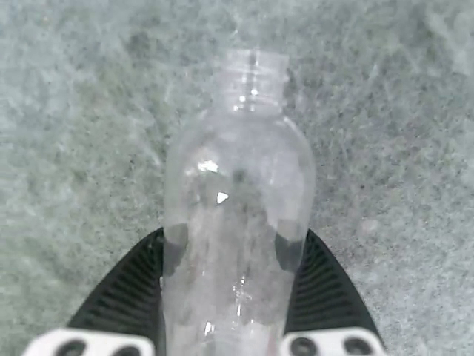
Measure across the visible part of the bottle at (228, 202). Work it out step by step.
Actual span ≈ 5.8 cm
Edges: (165, 201), (311, 205)
Apparent span = √((311 - 165)² + (205 - 201)²) = 146 px
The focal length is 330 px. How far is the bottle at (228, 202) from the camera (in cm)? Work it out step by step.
Depth = focal length × actual span / apparent span = 330 × 5.8 / 146 = 13.1 cm
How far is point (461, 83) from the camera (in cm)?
13.2
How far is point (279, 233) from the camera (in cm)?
12.4
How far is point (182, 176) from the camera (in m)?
0.121
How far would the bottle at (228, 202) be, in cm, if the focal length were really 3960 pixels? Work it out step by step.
Depth = focal length × actual span / apparent span = 3960 × 5.8 / 146 = 157.3 cm
